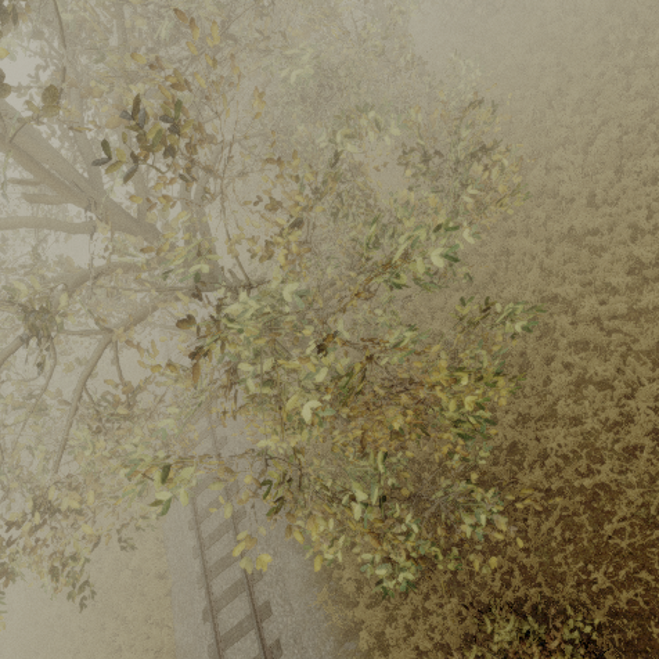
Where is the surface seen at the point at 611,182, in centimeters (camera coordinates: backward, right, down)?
(-1292, 826, -425)

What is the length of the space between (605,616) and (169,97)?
11.1m

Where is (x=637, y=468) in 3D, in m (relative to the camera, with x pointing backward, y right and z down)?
(-8.99, 6.64, 3.02)

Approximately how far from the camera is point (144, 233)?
9175 mm

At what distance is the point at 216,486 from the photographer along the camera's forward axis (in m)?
4.94

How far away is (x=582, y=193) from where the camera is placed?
41.5ft

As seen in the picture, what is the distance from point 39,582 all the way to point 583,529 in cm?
2270

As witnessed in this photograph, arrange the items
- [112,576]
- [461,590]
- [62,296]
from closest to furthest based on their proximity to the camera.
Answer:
[62,296], [461,590], [112,576]

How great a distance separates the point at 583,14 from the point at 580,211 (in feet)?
30.8

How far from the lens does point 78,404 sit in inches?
308

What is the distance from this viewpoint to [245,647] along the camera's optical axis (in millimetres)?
11675

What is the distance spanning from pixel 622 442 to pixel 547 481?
1.83 metres

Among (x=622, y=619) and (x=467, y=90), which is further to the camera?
(x=467, y=90)

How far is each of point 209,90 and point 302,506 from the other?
7.67 metres

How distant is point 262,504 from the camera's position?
1405cm

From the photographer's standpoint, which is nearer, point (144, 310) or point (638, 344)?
point (144, 310)

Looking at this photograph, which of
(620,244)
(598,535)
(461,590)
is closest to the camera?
(598,535)

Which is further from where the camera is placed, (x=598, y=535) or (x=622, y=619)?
(x=598, y=535)

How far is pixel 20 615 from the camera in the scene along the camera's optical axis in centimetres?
1925

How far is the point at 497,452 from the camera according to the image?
10789mm

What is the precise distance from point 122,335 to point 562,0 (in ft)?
68.3

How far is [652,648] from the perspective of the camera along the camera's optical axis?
7.45 m

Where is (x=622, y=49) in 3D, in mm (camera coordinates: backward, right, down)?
(-14829, 9629, -9100)
